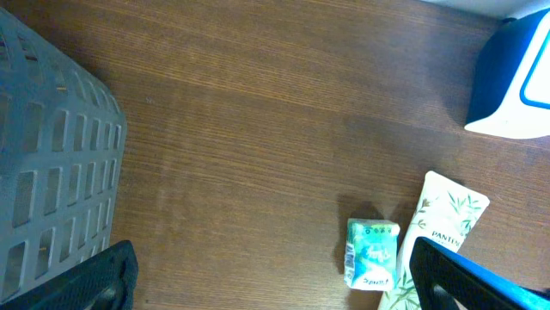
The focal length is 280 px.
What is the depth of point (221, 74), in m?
0.315
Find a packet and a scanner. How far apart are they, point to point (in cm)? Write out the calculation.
Packet: pixel (370, 252), depth ~ 29.8 cm
Scanner: pixel (518, 82), depth ~ 27.2 cm
Difference in the image plane ~ 22.4 cm
Depth difference = 29.8 - 27.2 = 2.6 cm
Straight-line distance = sqrt(difference in the image plane**2 + depth difference**2) = sqrt(22.4**2 + 2.6**2) = 22.6 cm
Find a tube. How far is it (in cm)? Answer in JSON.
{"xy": [440, 218], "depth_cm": 31.0}
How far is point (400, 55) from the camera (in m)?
0.334
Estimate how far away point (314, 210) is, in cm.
32.7
